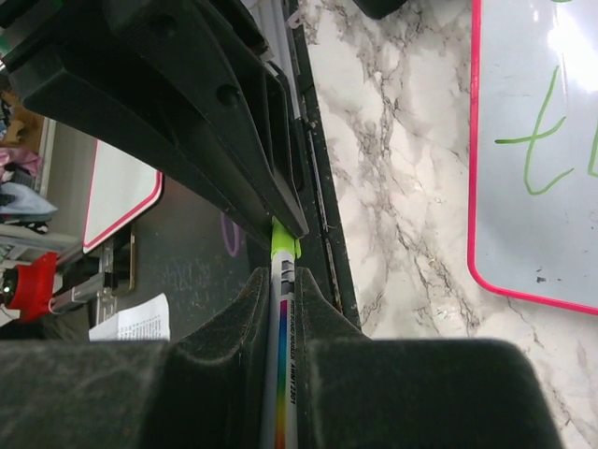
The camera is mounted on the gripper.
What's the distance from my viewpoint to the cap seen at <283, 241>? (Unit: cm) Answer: About 17.0 centimeters.
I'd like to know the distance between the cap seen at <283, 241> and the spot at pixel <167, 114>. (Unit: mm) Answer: About 73 millimeters.
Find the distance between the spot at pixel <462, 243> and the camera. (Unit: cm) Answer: About 34.8 centimeters.
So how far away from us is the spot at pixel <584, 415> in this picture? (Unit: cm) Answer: About 26.8 centimeters.
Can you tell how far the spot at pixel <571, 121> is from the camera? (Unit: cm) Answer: About 23.2 centimeters.
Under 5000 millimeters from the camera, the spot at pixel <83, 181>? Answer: Yep.
